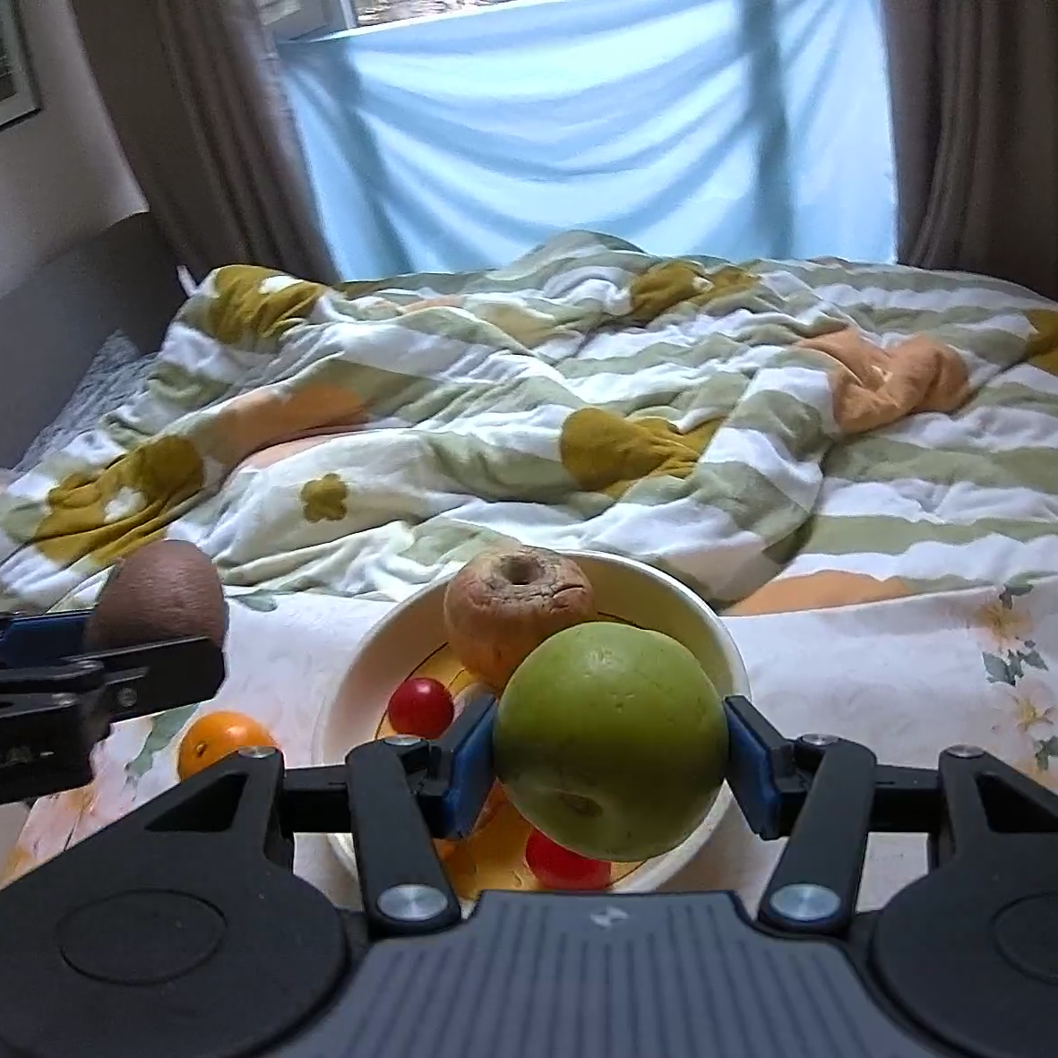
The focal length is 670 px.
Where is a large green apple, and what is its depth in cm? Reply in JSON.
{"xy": [608, 742], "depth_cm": 11.0}
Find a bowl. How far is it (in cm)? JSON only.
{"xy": [405, 644], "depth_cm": 33.7}
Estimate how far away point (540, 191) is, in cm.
132.2
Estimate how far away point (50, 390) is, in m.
1.010
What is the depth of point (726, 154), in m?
1.200
